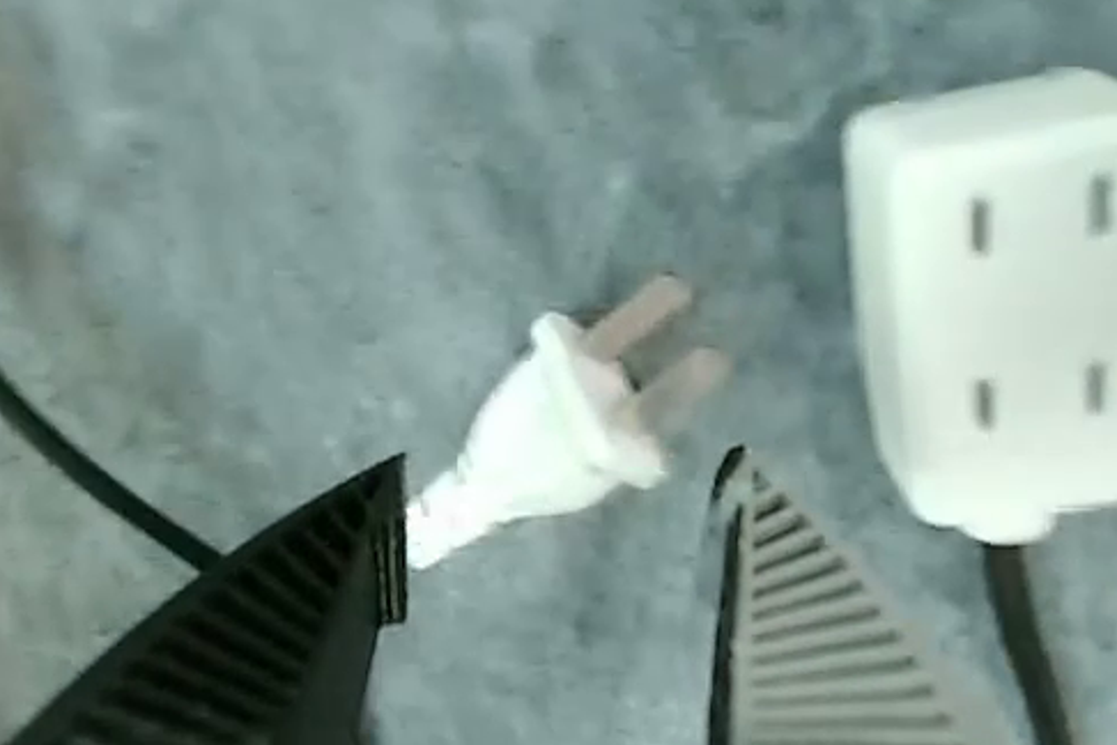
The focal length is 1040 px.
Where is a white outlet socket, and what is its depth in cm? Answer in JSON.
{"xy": [1012, 297], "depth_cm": 11.0}
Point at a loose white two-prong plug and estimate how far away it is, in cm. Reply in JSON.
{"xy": [591, 417], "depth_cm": 12.7}
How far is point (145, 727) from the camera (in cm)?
8.5
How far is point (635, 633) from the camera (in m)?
0.16
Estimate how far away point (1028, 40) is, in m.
0.12
